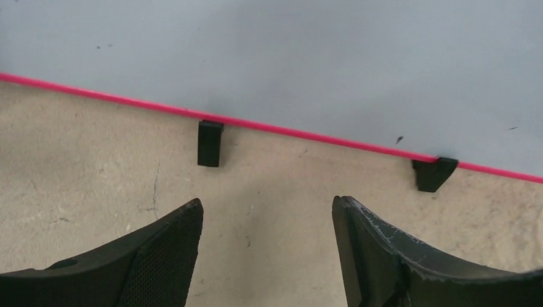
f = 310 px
Can you tell how far the spot at column 3, row 27 is from the camera? [mm] Reply in plain English.
It's 169 mm away.
Can you tell how far the spot at column 230, row 163 is from the camera? [mm] Reply in plain English.
It's 205 mm away.
Can you tell how far the spot at column 374, row 229 is from the camera? [mm] Reply in plain English.
It's 101 mm away.
Can you tell how far the spot at column 215, row 132 is from the camera? [mm] Reply in plain English.
It's 177 mm away.
Can you tell how far the spot at column 486, row 85 is from the camera? [mm] Reply in plain English.
It's 160 mm away.
Can you tell how far the spot at column 470, row 253 is from the camera? [mm] Reply in plain English.
It's 208 mm away.
